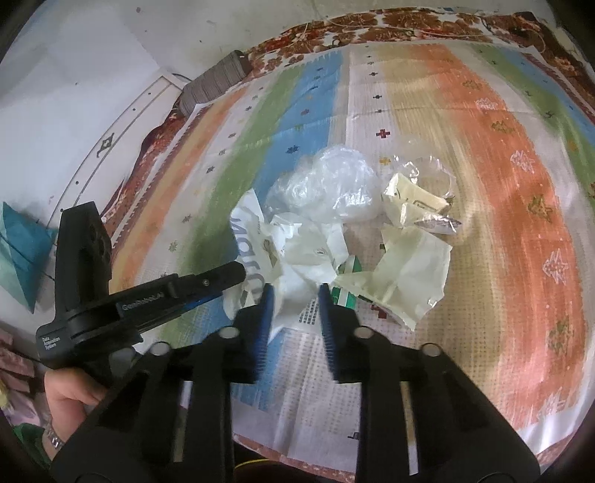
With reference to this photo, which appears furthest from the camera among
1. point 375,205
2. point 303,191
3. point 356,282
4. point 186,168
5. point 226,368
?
point 186,168

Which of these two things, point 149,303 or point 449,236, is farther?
point 449,236

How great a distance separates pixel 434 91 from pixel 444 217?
0.29m

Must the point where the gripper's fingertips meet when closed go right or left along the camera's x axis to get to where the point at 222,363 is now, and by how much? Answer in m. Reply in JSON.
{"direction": "left", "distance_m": 0.024}

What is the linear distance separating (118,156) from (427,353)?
1237 mm

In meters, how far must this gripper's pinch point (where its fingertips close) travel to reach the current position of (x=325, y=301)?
0.03

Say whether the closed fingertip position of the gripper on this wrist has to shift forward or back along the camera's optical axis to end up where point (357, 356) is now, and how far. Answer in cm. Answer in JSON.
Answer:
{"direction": "back", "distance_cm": 6.0}

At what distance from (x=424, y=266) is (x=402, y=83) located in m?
0.38

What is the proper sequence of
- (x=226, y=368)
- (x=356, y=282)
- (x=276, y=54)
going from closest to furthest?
(x=226, y=368) < (x=356, y=282) < (x=276, y=54)

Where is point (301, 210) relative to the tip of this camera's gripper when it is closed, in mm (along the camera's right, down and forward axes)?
(5, -59, 74)

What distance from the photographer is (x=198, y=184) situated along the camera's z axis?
1.408 ft

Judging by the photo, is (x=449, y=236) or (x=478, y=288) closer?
(x=478, y=288)

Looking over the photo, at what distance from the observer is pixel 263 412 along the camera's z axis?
164 millimetres

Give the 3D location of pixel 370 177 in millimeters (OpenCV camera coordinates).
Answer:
(62, -48, 176)

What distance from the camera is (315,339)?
183 mm

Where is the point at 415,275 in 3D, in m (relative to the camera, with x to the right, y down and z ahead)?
(0.074, 0.025, 0.125)

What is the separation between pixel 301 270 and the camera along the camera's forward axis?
0.13 m

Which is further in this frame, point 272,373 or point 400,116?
point 400,116

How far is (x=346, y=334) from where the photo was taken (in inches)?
3.07

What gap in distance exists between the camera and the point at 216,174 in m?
0.42

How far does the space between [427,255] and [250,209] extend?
0.13 meters

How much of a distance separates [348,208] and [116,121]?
49.93 inches

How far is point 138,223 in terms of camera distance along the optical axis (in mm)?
495

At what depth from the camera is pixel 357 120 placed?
316mm

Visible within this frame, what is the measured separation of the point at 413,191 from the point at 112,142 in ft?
4.08

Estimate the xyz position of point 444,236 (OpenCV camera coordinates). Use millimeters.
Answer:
(139, 1, 181)

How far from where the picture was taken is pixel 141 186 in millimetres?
656
